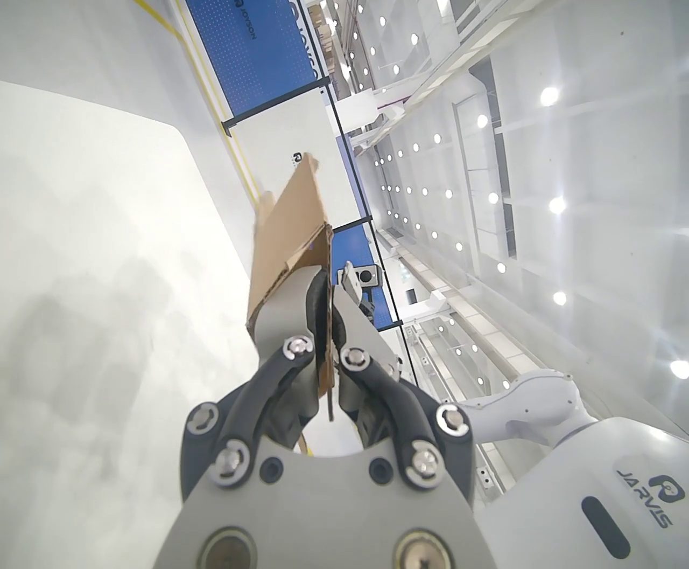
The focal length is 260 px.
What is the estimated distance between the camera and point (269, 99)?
8.426ft

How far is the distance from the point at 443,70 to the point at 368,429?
565.6 centimetres

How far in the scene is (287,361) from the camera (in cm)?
8.3

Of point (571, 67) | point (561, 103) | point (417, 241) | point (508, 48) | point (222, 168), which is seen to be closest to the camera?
point (222, 168)

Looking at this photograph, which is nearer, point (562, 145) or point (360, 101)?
point (562, 145)

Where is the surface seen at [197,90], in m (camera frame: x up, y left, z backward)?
(1.822, 1.213, -2.260)

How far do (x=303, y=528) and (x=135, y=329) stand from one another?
1.049ft

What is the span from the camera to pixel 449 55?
376.6 cm

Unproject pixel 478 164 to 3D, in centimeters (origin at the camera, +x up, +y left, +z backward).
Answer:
(237.0, -284.3, -477.3)

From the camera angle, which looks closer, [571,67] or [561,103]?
[571,67]

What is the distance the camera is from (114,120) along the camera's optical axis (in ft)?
1.09

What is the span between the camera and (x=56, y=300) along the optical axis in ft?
0.69

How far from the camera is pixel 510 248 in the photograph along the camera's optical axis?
4740mm

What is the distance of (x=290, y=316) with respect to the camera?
0.10 metres

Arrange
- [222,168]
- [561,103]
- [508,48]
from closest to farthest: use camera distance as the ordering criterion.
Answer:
[222,168] < [561,103] < [508,48]

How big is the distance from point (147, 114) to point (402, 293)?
18.710 feet

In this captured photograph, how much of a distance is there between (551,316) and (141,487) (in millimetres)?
5670

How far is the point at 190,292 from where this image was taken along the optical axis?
0.40m

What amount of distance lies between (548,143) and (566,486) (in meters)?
4.79

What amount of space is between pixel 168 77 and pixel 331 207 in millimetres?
1809

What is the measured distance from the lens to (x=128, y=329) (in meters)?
0.28

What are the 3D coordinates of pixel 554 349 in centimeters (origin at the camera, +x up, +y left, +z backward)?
(-104.8, -393.4, -431.5)

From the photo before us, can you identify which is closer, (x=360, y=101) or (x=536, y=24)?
(x=536, y=24)
